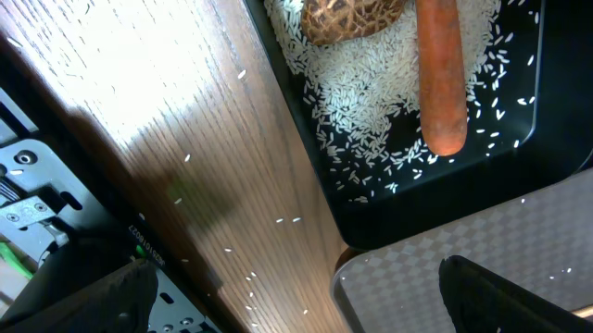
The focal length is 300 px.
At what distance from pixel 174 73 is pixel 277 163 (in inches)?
3.63

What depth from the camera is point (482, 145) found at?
0.24 meters

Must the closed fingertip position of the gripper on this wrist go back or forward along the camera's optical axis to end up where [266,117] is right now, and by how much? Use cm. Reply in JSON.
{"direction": "forward", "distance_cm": 11.2}

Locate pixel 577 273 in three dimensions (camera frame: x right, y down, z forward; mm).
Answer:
(329, 126, 352)

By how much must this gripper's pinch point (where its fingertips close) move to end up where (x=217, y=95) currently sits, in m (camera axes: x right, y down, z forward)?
(-0.052, -0.080, 0.100)

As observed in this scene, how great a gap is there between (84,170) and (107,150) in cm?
2.1

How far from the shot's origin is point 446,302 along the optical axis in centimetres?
9.1

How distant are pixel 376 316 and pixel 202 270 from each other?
209 mm

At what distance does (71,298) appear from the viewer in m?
0.07

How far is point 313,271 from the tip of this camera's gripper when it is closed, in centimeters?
21.3

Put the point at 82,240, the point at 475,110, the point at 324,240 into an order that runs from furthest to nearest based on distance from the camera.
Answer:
the point at 324,240, the point at 475,110, the point at 82,240

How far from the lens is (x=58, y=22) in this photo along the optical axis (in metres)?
0.16

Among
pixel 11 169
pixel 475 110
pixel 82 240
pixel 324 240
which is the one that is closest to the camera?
pixel 11 169

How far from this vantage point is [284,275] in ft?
0.96

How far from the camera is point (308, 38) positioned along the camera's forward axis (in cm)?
17.1

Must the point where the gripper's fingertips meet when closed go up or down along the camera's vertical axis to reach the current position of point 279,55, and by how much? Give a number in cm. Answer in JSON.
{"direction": "up", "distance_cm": 10.2}

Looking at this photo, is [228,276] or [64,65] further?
[228,276]

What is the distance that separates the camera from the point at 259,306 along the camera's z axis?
0.31m

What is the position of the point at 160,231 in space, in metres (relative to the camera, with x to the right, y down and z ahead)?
(-0.113, 0.053, 0.246)

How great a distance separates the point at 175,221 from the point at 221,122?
3.76 inches

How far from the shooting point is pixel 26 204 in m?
0.18

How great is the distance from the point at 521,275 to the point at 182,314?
1.188 feet

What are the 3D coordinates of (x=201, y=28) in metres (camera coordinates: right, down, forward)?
(-0.057, -0.081, 0.174)

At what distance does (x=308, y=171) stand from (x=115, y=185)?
0.14 m

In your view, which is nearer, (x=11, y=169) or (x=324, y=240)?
(x=11, y=169)

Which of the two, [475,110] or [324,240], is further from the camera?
[324,240]

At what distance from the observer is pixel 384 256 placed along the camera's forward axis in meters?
0.29
